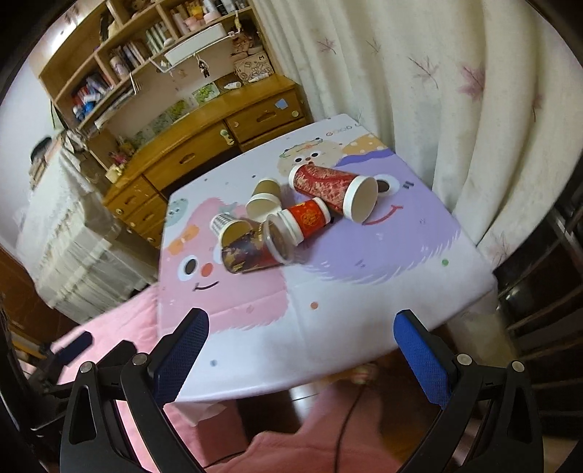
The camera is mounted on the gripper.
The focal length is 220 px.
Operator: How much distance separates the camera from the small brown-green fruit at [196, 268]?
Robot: I can't see the small brown-green fruit here.
Operator: Less than 90 centimeters from the camera: is that where the beige cup at [263, 198] is?
Robot: Yes
Operator: Estimate the distance between the camera and the small red cup at [304, 218].
Robot: 39.7 centimeters
